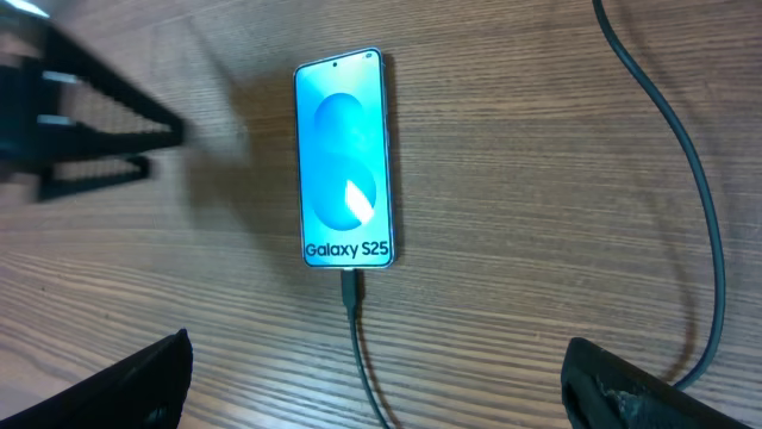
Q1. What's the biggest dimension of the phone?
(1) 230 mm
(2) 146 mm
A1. 2

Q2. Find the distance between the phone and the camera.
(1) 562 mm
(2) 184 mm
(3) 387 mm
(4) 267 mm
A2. 4

